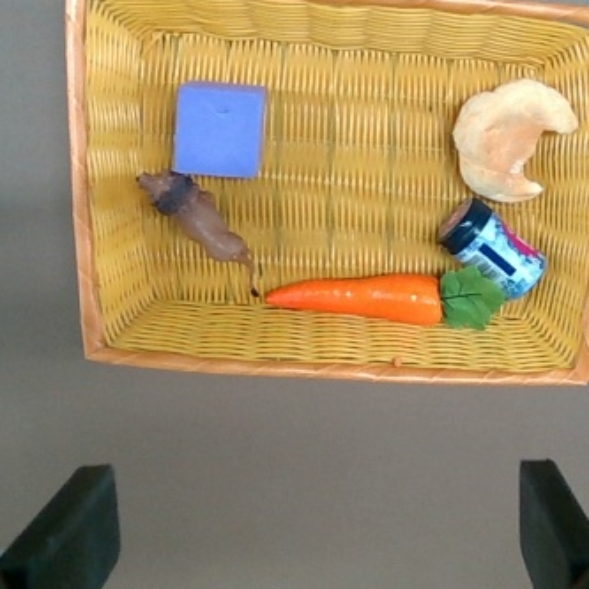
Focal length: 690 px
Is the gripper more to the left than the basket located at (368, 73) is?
yes
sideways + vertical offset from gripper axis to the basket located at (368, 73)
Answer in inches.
right 0.6 in, up 5.2 in
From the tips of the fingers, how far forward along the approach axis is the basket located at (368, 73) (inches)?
approx. 15.4 in
